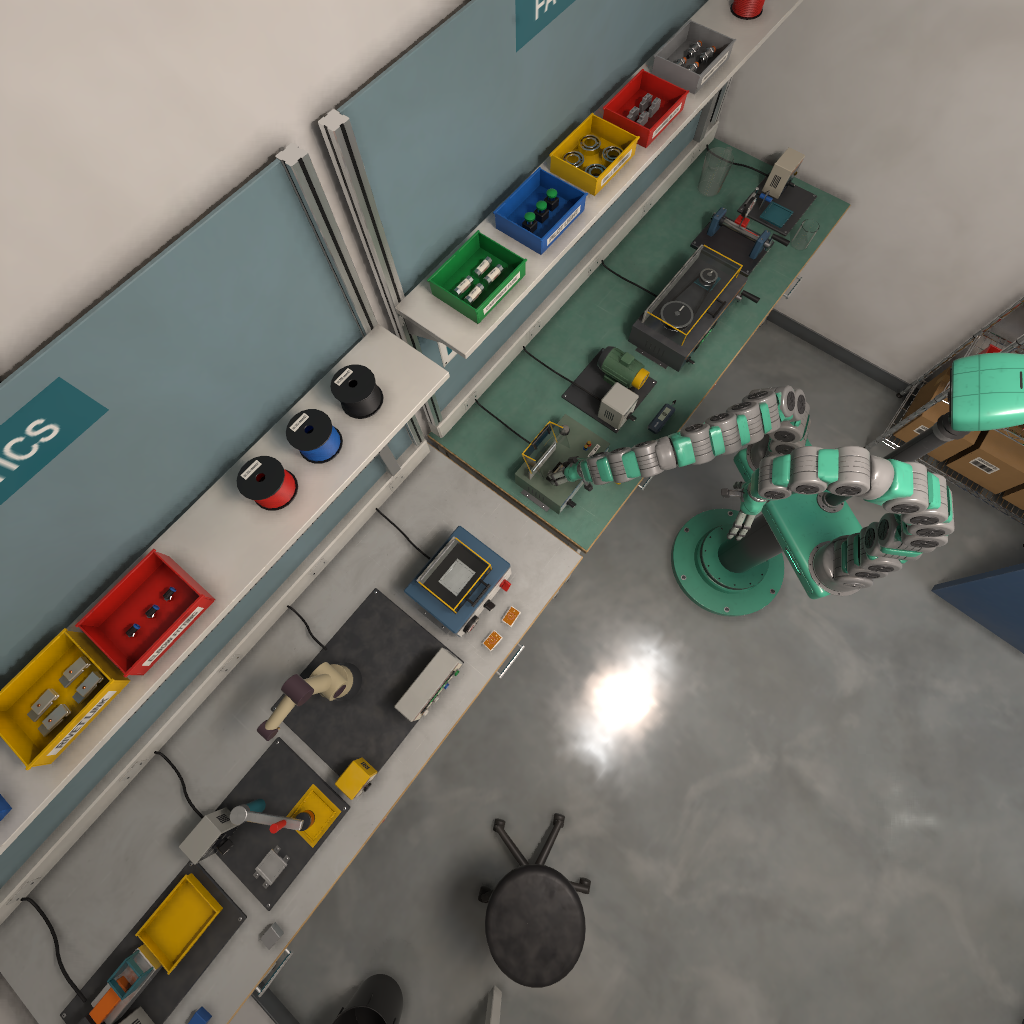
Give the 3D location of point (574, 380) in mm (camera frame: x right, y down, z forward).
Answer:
(244, -514, 2025)

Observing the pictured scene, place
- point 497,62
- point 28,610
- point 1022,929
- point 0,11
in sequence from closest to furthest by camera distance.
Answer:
point 0,11, point 28,610, point 497,62, point 1022,929

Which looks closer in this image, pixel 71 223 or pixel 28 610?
pixel 71 223

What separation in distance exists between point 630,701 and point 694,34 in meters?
2.461

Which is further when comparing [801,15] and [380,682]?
[801,15]

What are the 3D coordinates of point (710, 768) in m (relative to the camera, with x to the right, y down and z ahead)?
(0.884, 1.143, 2.307)

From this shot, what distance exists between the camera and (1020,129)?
1793mm

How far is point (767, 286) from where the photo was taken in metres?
2.155

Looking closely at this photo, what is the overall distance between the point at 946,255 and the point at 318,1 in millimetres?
2609

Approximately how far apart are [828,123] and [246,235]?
7.959 ft

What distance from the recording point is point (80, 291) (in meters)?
0.781

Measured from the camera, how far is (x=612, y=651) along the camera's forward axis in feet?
8.125

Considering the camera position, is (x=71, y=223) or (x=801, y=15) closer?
(x=71, y=223)

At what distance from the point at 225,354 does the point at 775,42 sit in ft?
8.021

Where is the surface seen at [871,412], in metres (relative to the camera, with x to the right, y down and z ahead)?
(1.974, -0.546, 2.844)

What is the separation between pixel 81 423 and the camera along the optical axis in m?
0.855

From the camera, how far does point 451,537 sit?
1.698 metres

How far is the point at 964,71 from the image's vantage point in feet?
5.812

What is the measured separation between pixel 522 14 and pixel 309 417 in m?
0.962

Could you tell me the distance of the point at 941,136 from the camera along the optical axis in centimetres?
193.8

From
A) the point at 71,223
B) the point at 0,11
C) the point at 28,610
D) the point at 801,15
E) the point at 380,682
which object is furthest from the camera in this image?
the point at 801,15

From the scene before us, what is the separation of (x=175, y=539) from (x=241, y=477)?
0.209 meters

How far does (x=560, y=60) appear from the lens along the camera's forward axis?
1.277m
